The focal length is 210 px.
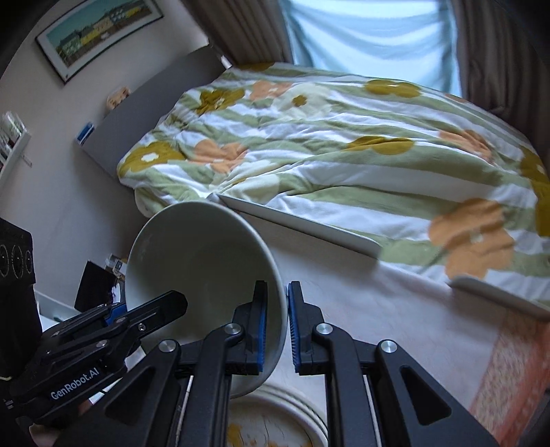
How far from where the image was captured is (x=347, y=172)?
0.50 m

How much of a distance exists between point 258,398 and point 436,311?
217 millimetres

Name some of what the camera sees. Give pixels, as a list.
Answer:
- flowered green-and-white duvet [344, 144]

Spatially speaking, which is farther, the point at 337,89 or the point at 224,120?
the point at 224,120

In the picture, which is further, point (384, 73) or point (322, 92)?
point (384, 73)

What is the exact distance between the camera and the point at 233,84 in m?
0.98

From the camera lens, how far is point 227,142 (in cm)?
79.6

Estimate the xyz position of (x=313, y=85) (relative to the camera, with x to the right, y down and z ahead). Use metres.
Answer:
(0.172, -0.664, 0.761)

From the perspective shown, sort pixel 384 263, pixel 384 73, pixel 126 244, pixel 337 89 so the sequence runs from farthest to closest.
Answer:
pixel 126 244
pixel 384 73
pixel 337 89
pixel 384 263

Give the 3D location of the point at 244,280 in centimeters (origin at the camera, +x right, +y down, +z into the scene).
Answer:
(-2.0, 3.0, 13.5)

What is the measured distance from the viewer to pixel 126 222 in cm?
103.3

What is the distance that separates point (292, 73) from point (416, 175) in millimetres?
995

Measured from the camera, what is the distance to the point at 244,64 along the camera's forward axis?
42.43 inches

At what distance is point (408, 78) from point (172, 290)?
4.445 feet

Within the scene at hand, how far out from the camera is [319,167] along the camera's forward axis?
54.1cm

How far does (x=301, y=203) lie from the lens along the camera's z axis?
543 millimetres

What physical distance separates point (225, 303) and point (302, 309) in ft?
0.24

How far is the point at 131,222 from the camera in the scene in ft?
3.48
